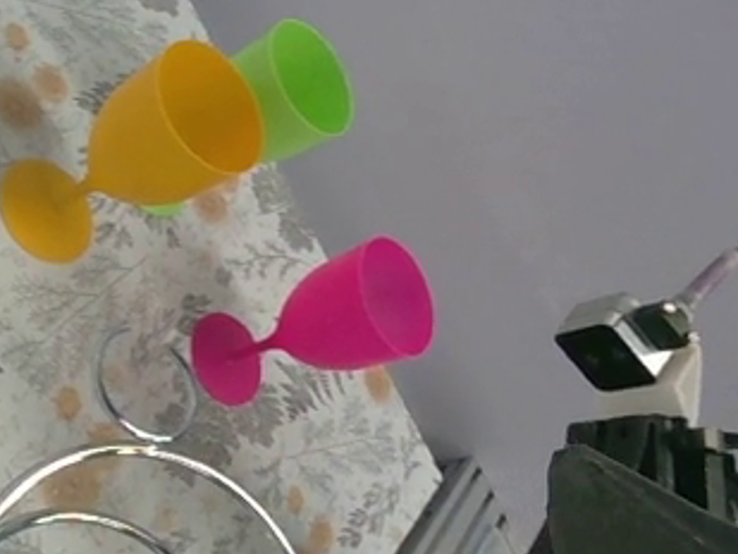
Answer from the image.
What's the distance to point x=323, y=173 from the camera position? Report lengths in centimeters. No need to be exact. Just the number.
91

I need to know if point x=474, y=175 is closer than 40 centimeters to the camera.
no

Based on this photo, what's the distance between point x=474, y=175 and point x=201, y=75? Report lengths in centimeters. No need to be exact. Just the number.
35

